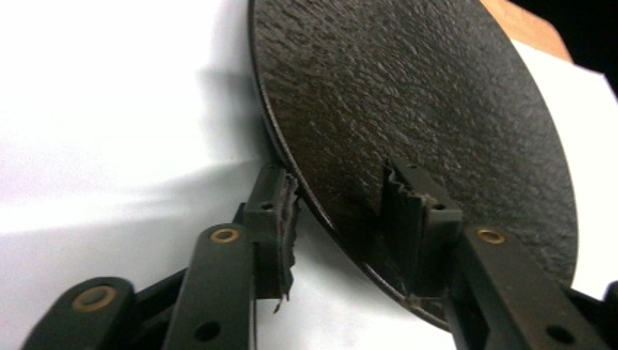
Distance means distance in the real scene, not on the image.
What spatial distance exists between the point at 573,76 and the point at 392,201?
0.399 meters

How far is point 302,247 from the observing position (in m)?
0.109

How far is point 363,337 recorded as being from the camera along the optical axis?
0.110 m

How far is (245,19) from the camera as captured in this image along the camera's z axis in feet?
0.427

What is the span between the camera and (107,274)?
0.079 m

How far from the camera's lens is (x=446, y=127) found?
0.158m

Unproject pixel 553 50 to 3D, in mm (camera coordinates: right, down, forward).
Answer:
(319, -163, 410)

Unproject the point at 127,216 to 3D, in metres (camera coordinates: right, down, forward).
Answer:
(-0.049, 0.011, 0.085)

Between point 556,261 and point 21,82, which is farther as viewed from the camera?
point 556,261

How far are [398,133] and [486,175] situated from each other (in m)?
0.065

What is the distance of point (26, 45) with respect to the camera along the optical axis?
0.086 meters

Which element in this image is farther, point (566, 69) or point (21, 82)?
point (566, 69)

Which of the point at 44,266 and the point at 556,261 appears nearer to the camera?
the point at 44,266

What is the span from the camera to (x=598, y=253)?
234 millimetres

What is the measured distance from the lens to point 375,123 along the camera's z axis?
0.398 feet

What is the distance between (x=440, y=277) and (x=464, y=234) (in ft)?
0.044

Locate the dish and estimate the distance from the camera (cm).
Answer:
(424, 110), 15.1 cm

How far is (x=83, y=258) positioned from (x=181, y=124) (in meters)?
0.046
